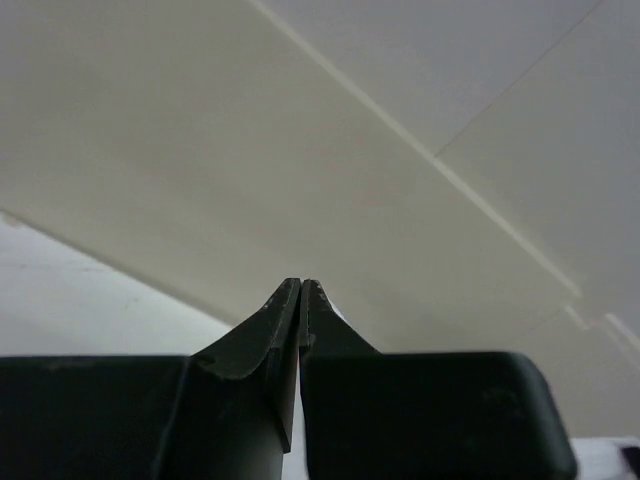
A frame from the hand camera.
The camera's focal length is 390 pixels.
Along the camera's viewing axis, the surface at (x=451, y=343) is 96.7 centimetres out.
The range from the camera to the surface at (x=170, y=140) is 61.2 centimetres.
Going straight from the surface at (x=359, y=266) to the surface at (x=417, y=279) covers 13.4 centimetres.
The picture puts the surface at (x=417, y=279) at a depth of 82.4 centimetres.
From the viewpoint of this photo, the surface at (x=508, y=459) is 2.8 centimetres away.
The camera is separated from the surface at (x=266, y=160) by 64.0 centimetres.
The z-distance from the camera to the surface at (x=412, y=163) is 66.0 centimetres.
